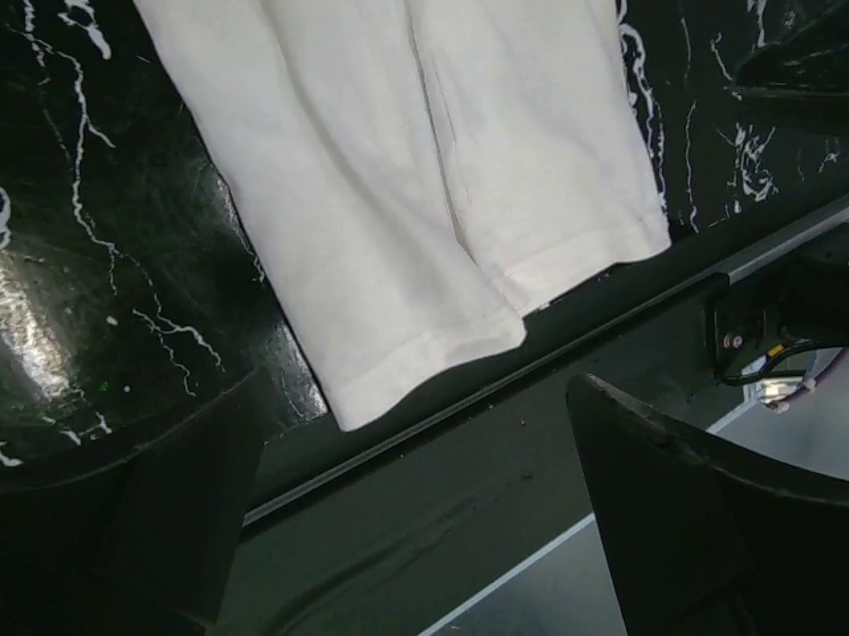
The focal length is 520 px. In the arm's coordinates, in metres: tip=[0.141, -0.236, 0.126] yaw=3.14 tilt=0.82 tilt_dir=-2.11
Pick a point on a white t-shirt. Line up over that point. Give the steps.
White t-shirt: at (434, 166)
Spot straight below the gripper: (315, 327)
Gap right in the image ≈ 0.064 m
Gap up in the image ≈ 0.076 m
Image right, in the arm's axes = (cos(yaw), sin(yaw)) = (cos(3.14), sin(3.14)) = (-1.000, 0.002)
Image up, in the arm's axes = (-sin(yaw), cos(yaw)) = (-0.002, -1.000)
Move = gap right × image right + gap up × image up = 0.064 × (-1.000, 0.002) + 0.076 × (-0.002, -1.000) = (-0.064, -0.076) m
Target = tip + move = (0.141, -0.236) + (-0.064, -0.076) = (0.077, -0.312) m
Length of the move = √((-0.064)² + (-0.076)²) = 0.099 m
Lined up before moving (within 0.02 m)? 0.099 ≥ 0.02, so no
